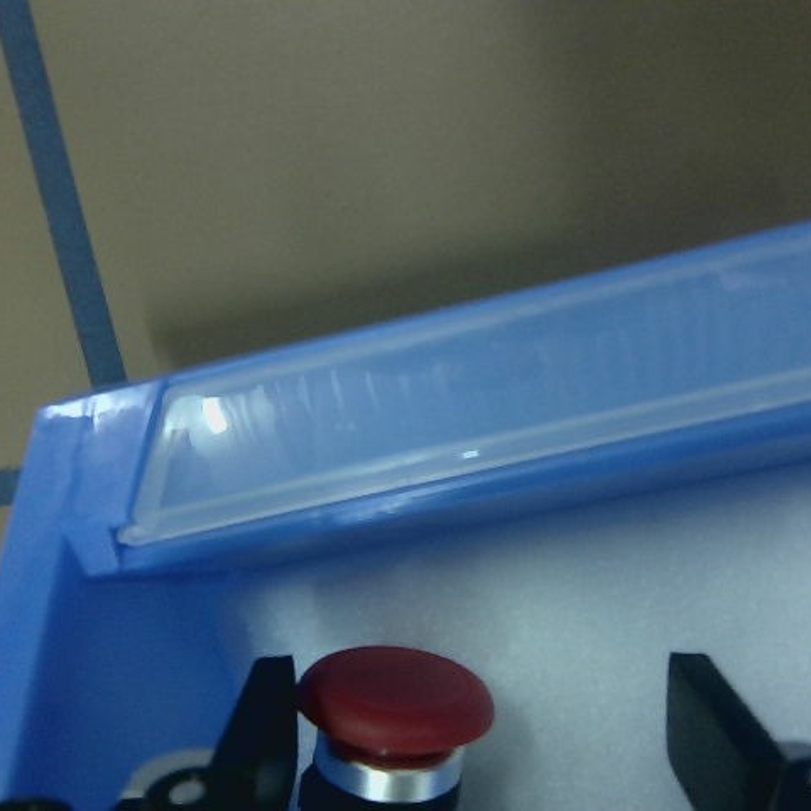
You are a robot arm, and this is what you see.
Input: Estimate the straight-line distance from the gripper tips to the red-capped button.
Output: 2.7 cm away.
